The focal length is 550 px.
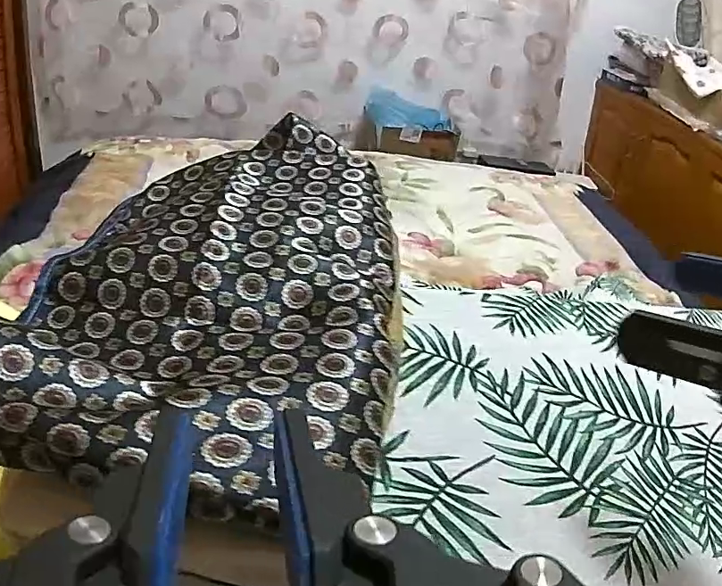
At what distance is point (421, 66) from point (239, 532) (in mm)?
2113

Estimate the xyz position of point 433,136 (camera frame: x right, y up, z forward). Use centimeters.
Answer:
(28.2, 56.9, 195.9)

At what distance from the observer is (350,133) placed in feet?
7.006

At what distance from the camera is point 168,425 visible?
0.106 meters

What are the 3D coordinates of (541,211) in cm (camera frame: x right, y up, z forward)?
(47.0, 20.1, 134.7)

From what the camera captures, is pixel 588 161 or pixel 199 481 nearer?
pixel 199 481

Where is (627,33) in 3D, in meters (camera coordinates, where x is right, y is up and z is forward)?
(1.177, 1.037, 1.915)

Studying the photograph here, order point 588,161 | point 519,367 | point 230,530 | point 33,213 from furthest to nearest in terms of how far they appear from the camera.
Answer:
1. point 588,161
2. point 33,213
3. point 519,367
4. point 230,530

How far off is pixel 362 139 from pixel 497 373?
6.116 feet

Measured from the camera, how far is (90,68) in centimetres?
181.2

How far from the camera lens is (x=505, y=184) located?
4.875 feet

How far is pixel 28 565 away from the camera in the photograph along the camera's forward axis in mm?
59

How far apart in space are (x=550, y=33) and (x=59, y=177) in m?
1.928

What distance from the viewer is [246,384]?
20.9cm

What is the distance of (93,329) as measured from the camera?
246 mm

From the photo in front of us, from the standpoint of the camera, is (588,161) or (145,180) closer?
(145,180)

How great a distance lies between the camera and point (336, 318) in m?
0.263

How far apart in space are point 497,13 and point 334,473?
88.40 inches

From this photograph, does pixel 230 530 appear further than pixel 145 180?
No

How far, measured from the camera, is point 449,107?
83.83 inches

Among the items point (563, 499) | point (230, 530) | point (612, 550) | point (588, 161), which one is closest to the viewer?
point (230, 530)

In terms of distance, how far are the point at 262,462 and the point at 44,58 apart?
2.195 m

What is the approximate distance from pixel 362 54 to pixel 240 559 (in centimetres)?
206.5
